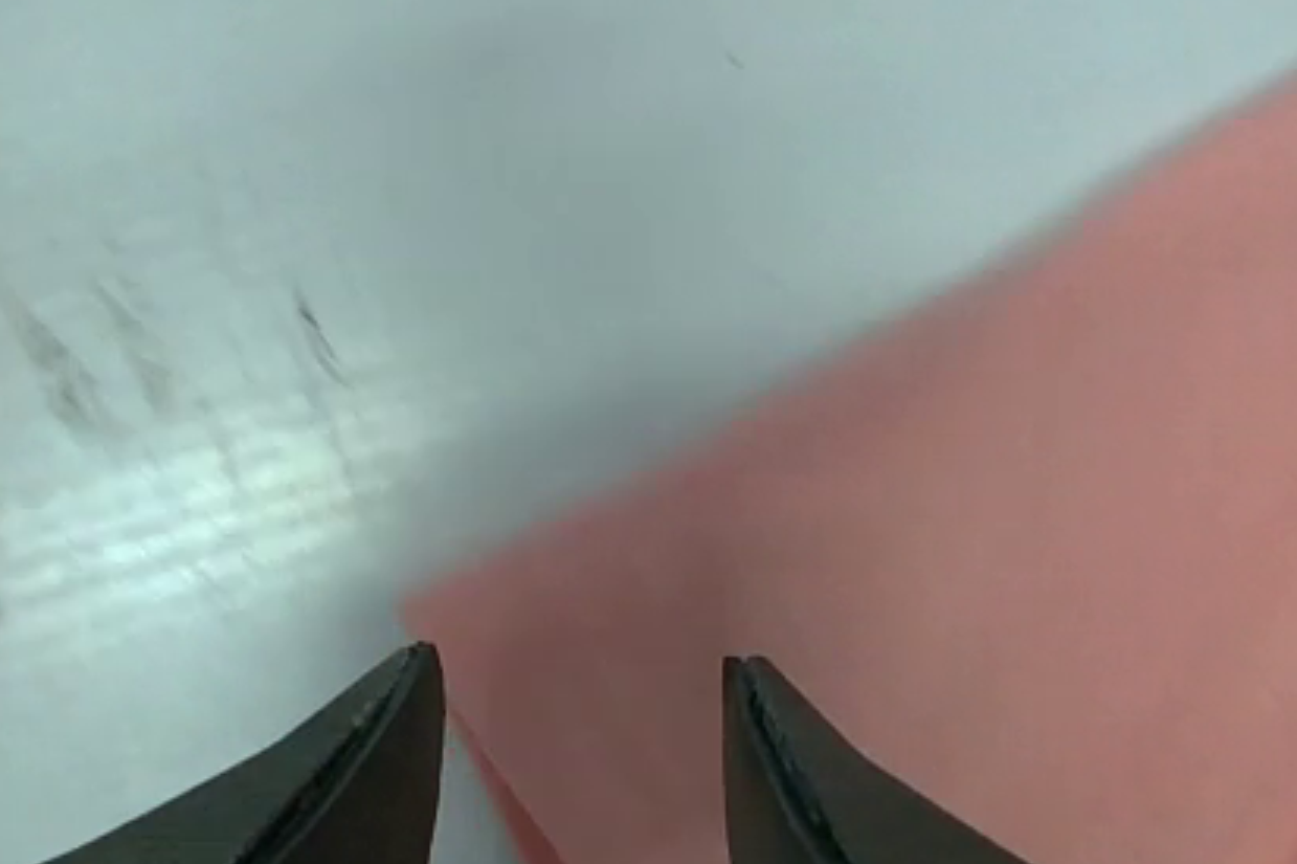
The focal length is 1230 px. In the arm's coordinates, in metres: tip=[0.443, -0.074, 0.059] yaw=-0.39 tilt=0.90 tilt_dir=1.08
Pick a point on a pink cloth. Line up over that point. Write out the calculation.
Pink cloth: pixel (1207, 551)
Going straight down, the gripper lands at: (555, 643)
Error right in the image ≈ 0.110 m
Error up in the image ≈ 0.015 m
Image right, in the arm's axes = (cos(yaw), sin(yaw)) = (cos(-0.39), sin(-0.39)) = (0.925, -0.380)
Image up, in the arm's axes = (-sin(yaw), cos(yaw)) = (0.380, 0.925)
Move = error right * image right + error up * image up = 0.110 * (0.925, -0.380) + 0.015 * (0.380, 0.925) = (0.107, -0.028) m
Goal = tip + move = (0.443, -0.074) + (0.107, -0.028) = (0.550, -0.102) m
Distance to move = sqrt(0.107^2 + (-0.028)^2) = 0.111 m
Lined up already (within 0.02 m)? 0.111 >= 0.02, so no
